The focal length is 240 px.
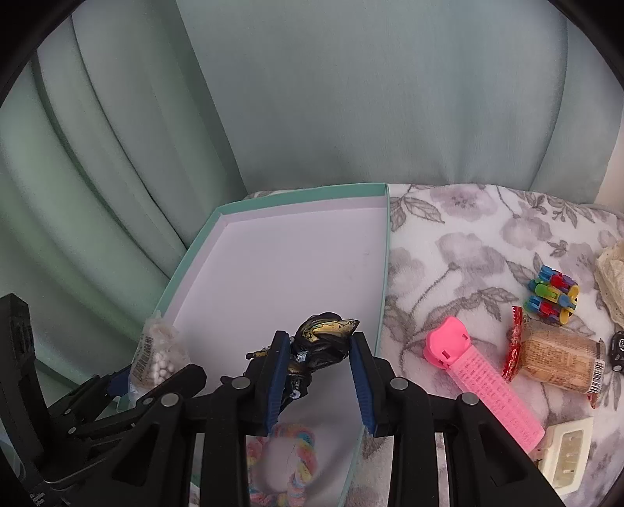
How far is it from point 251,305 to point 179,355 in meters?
0.081

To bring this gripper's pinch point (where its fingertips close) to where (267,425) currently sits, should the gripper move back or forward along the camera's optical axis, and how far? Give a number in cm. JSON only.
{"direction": "back", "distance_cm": 6.5}

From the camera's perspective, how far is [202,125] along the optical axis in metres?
0.235

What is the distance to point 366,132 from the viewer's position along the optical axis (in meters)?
0.210

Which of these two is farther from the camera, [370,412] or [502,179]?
[502,179]

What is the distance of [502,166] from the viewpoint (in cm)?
17.9

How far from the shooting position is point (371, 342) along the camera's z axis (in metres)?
0.160

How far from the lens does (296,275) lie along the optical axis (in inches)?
8.63

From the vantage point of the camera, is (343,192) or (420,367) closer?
(420,367)

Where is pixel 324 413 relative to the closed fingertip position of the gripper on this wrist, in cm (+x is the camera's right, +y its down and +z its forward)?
(0.4, 5.4, 1.0)

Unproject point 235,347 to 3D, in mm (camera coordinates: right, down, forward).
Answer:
(-69, 62, 192)

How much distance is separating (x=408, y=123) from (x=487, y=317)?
187 millimetres

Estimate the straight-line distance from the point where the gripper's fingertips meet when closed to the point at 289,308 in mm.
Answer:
75

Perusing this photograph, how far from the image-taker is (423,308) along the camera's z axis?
164 mm

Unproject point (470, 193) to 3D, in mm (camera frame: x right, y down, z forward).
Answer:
(166, -87, 207)

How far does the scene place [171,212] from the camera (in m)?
0.236

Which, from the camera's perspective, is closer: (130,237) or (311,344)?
(311,344)

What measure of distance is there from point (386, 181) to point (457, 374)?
0.221 m

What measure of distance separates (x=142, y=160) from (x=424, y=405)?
294mm

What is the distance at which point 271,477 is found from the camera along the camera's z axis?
0.385 feet

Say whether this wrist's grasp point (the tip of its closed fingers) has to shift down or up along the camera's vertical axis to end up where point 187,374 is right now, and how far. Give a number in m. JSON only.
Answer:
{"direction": "down", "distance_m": 0.023}

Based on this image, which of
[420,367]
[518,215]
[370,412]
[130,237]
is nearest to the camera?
[370,412]

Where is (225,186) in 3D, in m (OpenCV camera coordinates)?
(-0.129, -0.125, 0.307)

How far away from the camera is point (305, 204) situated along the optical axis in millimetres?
264

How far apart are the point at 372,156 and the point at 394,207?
0.061 m

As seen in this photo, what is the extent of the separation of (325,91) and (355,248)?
156 millimetres

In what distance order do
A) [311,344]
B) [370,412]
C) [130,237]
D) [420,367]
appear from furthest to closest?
[130,237] → [420,367] → [311,344] → [370,412]
